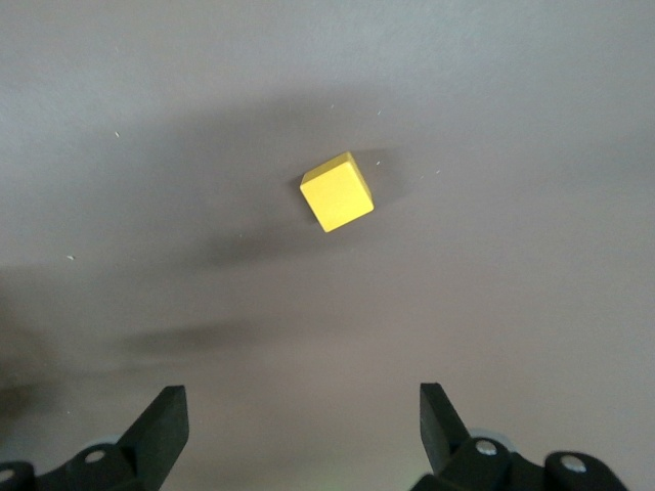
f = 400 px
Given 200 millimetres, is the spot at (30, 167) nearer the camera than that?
no
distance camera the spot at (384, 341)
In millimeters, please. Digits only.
467
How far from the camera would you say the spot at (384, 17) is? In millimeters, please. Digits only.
335
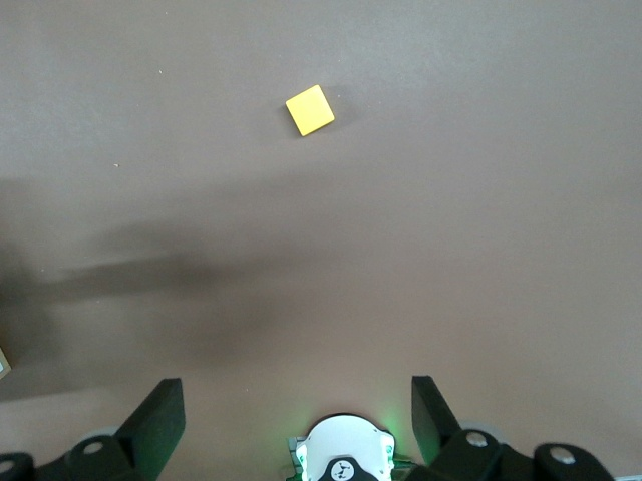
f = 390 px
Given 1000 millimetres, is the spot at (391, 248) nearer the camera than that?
yes
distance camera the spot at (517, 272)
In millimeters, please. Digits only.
631
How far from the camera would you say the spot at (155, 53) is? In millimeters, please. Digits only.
535
